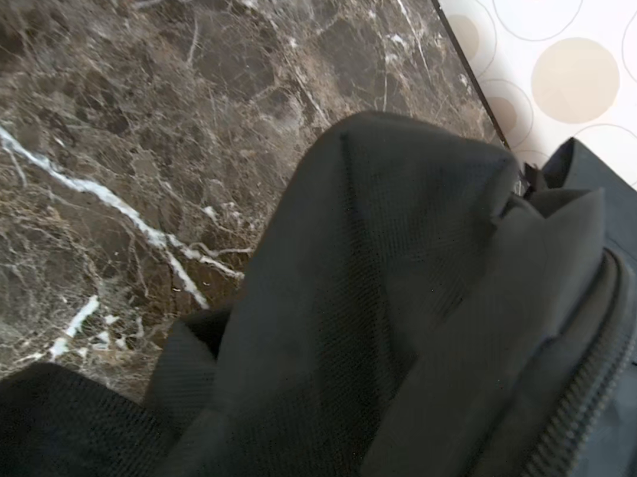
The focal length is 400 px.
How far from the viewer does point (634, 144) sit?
1.436 ft

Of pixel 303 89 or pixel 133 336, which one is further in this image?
pixel 303 89

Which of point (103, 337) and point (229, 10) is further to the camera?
point (229, 10)

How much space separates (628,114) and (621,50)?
0.246ft

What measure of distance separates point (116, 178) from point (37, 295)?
0.081 metres

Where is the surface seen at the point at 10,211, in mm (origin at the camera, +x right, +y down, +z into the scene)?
(-175, -14, 281)

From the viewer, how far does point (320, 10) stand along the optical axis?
392mm

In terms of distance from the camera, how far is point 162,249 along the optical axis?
31.5 centimetres

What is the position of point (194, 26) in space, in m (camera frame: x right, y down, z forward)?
(-0.090, -0.152, 0.338)

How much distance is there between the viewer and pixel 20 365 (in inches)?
10.88

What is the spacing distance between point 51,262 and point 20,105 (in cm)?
9.0

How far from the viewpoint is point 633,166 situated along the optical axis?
45.6 centimetres

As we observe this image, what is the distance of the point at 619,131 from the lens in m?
0.442

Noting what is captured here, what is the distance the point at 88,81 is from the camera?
305mm

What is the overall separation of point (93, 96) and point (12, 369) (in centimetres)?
16.6

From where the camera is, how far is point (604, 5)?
0.379 m

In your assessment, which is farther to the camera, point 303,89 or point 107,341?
point 303,89
